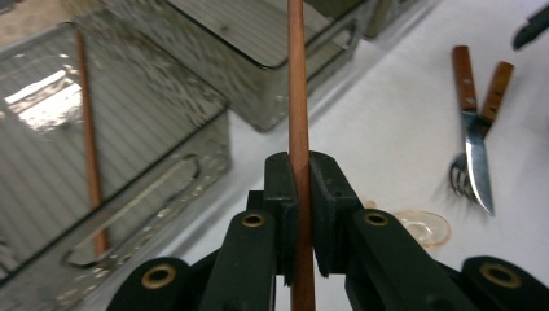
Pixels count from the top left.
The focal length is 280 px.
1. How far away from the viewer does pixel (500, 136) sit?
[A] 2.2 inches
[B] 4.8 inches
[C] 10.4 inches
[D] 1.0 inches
C
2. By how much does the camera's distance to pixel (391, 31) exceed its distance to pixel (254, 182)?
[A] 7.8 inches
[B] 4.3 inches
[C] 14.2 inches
B
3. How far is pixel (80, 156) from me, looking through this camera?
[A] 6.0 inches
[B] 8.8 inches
B
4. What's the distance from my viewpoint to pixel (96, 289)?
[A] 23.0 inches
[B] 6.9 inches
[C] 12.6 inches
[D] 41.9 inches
B
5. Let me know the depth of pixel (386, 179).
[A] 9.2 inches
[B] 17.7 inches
A
